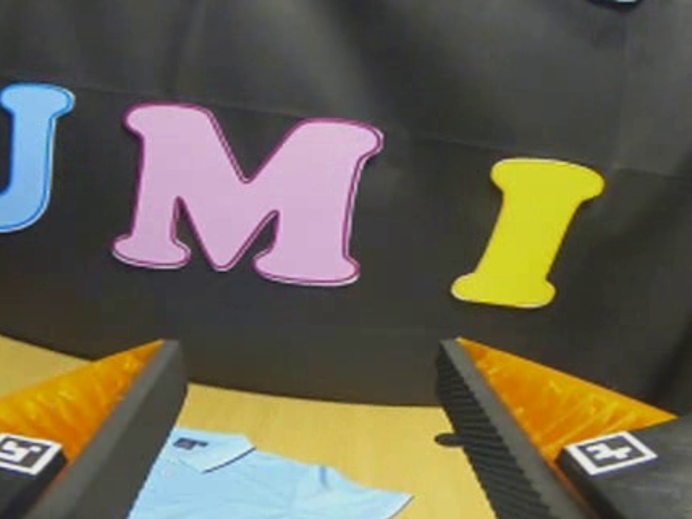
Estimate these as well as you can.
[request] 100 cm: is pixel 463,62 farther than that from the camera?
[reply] No.
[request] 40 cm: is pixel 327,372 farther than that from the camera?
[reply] Yes.
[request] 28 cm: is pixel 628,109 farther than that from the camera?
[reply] Yes.
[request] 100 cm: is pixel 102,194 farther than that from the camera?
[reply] No.
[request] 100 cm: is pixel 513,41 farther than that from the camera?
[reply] No.
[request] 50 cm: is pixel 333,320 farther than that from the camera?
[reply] Yes.
